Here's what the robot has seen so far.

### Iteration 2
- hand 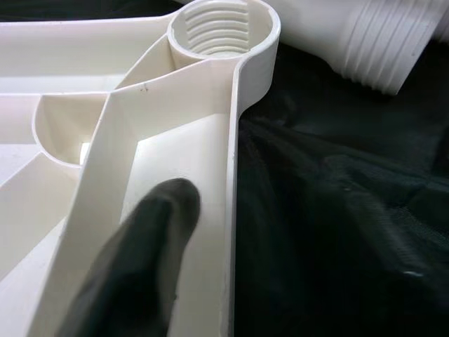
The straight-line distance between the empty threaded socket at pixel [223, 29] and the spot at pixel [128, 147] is 3.4 in.
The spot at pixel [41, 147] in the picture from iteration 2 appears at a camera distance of 5.0 in.
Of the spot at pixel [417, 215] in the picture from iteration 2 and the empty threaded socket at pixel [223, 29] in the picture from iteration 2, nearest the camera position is the spot at pixel [417, 215] in the picture from iteration 2.

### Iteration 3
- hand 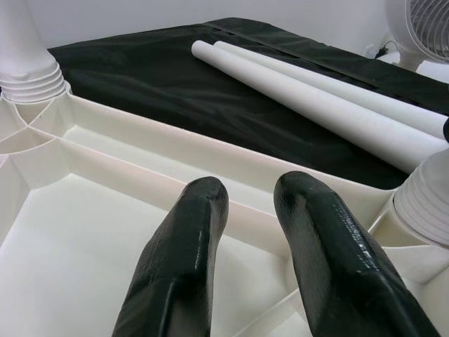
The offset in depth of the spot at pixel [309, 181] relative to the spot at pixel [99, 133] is -7.0 in.
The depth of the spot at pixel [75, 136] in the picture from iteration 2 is 5.8 in.
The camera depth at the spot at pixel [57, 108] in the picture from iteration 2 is 5.5 in.
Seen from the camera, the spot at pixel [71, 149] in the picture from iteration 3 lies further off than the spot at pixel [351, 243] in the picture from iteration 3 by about 6.1 in.
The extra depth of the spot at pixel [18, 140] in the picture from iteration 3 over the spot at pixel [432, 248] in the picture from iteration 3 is 2.3 in.
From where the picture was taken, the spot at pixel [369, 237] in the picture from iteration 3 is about 2.5 in away.
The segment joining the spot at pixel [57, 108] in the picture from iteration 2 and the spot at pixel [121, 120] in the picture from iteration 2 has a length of 1.3 in.
